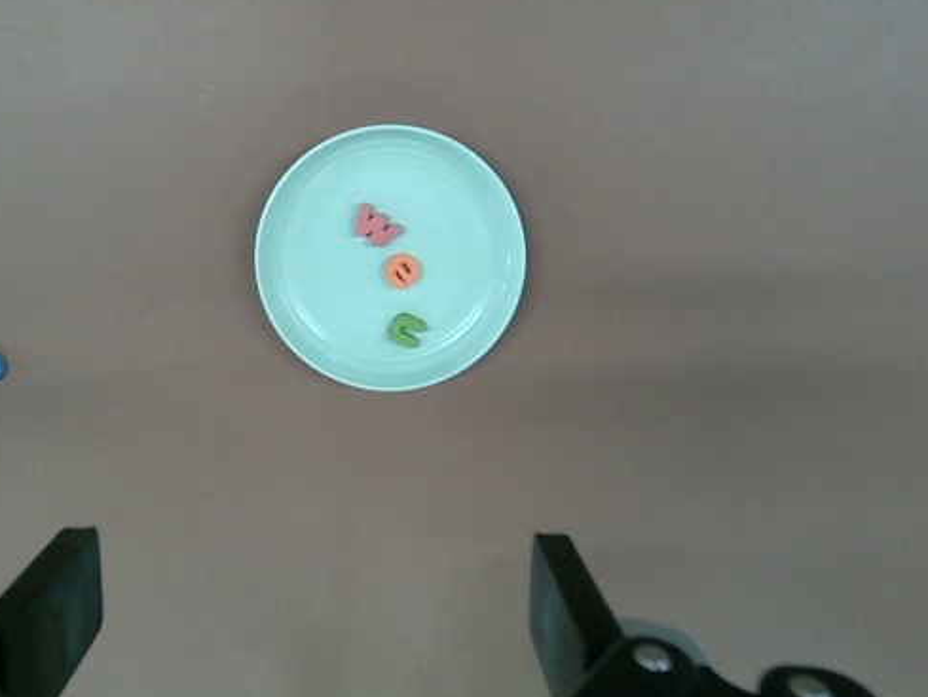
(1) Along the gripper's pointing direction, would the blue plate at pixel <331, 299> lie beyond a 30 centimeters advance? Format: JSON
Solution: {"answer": true}
